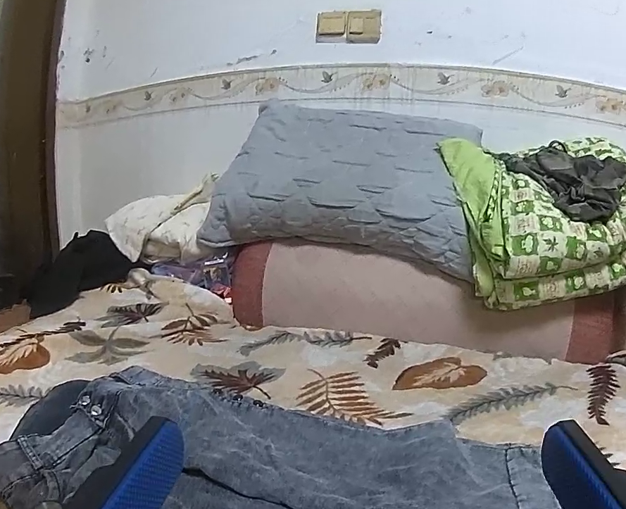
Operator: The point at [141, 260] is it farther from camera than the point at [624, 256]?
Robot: Yes
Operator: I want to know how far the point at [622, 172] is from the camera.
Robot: Somewhere near 25.6 inches.
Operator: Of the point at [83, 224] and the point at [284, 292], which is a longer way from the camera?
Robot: Farther: the point at [83, 224]
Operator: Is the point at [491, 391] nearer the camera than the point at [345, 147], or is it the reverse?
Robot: The point at [491, 391] is the nearer one.
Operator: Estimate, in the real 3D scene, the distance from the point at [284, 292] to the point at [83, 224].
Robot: 39.2 inches or so.
